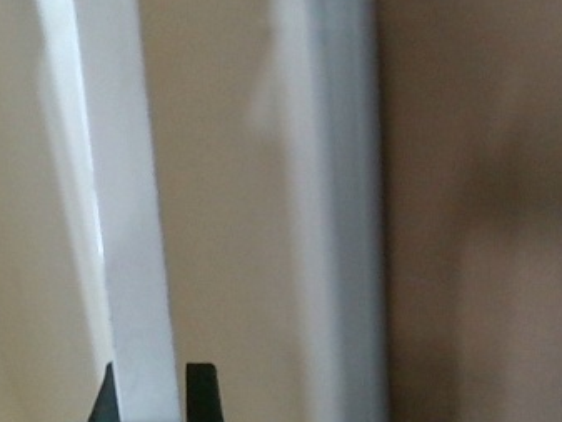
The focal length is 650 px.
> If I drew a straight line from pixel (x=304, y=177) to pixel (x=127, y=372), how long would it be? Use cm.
The segment joining pixel (x=304, y=177) and pixel (x=127, y=372) has a length of 10.5 cm.
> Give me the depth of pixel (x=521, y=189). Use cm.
Pixel (x=521, y=189) sits 16.8 cm from the camera.
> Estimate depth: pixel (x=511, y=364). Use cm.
The camera's distance to pixel (x=511, y=364) comes out to 18.4 cm.
